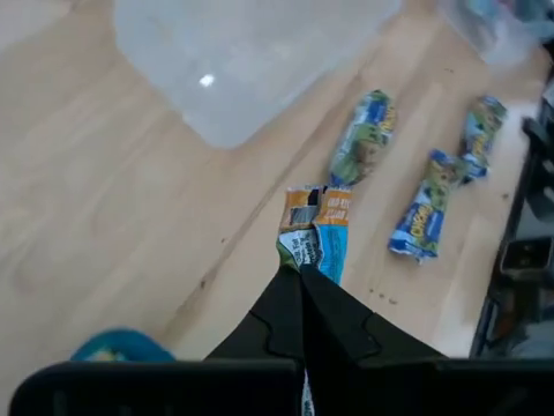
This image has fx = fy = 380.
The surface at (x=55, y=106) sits 0.228 m from the camera.
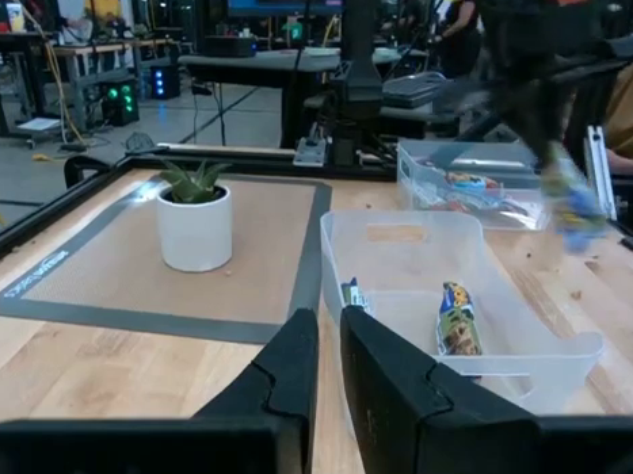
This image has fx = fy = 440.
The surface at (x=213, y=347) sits 0.341 m from the camera.
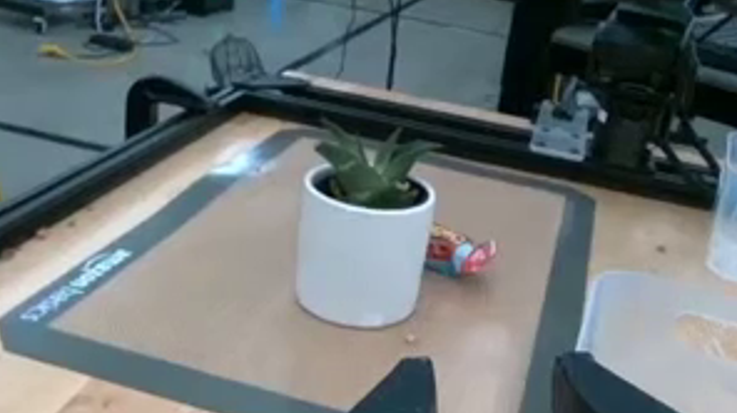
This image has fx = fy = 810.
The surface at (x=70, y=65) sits 3.631 m from the camera.
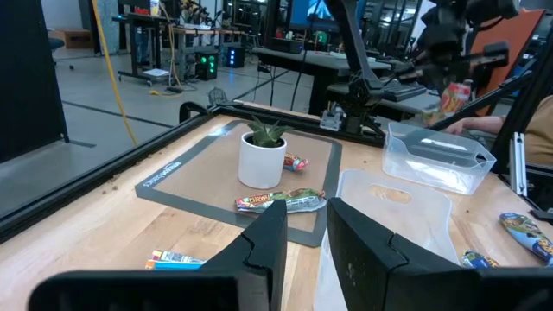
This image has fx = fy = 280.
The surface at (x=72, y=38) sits 4.752 m from the camera.
